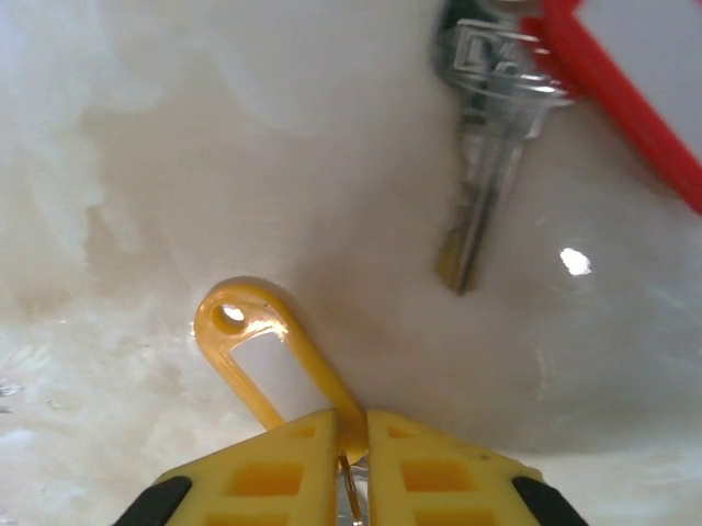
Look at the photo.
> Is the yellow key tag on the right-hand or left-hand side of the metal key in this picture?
Left
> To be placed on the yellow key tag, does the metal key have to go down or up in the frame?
Down
